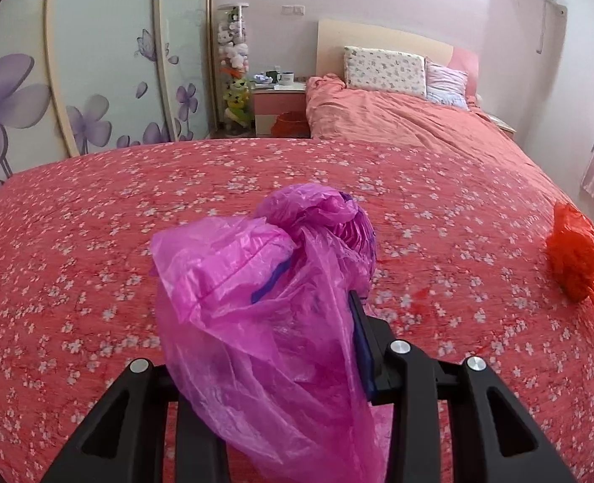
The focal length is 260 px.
Q: Check whether the floral red tablecloth at column 100, row 234 lies at a greater depth than the surface at column 180, row 54. Answer yes or no.
A: No.
Q: Which is nearest the camera out of the nightstand at column 280, row 108 and the surface at column 292, row 375?
A: The surface at column 292, row 375.
Q: Is the surface at column 494, row 274 more in the foreground than the crumpled magenta plastic bag at column 268, row 297? Answer yes or no.
A: No.
Q: Judging by depth only, is the surface at column 172, row 47 nearer to the viewer than the surface at column 145, row 332? Answer yes or no.
A: No.
Q: Find the depth of the surface at column 278, row 73.
A: 176.7 centimetres.
